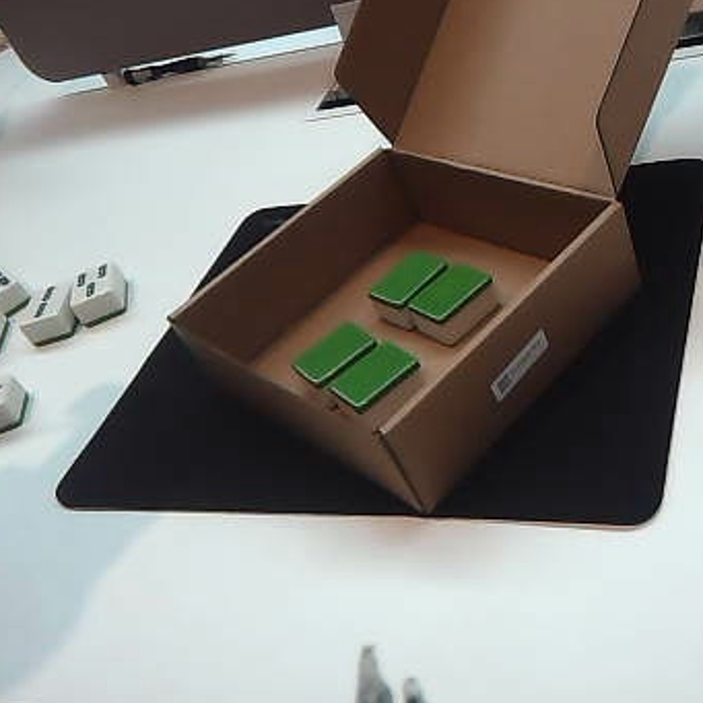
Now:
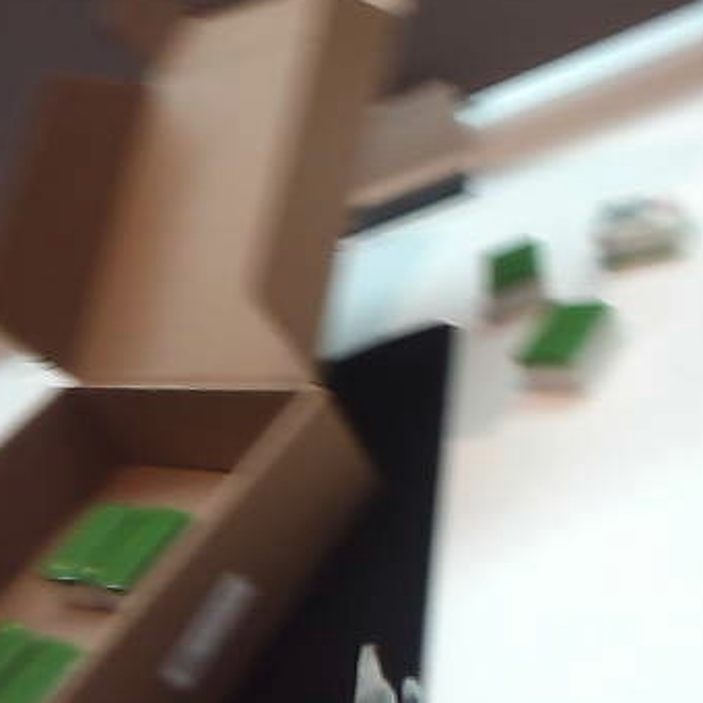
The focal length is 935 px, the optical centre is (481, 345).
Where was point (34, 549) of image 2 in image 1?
[345, 272]
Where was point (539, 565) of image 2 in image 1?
out of view
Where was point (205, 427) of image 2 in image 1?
[501, 209]
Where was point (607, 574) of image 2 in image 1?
out of view
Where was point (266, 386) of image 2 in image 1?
[571, 191]
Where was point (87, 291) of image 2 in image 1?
[414, 72]
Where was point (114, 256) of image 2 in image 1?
[439, 46]
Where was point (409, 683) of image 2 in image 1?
[664, 433]
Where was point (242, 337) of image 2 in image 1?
[551, 143]
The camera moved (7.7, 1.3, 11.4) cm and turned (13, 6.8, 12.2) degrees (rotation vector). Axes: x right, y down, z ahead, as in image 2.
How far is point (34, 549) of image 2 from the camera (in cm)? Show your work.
Match in image 1: (345, 272)
Lens distortion: small
With the camera's turn undone = (345, 272) rotated by (-13, -6.8, -12.2) degrees = (237, 529)
Parallax in x = 237 - 34 = 203 px
Pixels from centre = 237 - 481 = -244 px
Depth = (focal length · move right - pixels from centre · move ahead) / parallax = (935 · 7.7 - (-244) · 11.4) / 203 = (7199.5 - (-2781.6)) / 203 = 9981.1 / 203 = 49.2 cm
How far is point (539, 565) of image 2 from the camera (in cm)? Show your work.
Match in image 1: out of view, so can't triangulate
Depth ≈ 35.1 cm
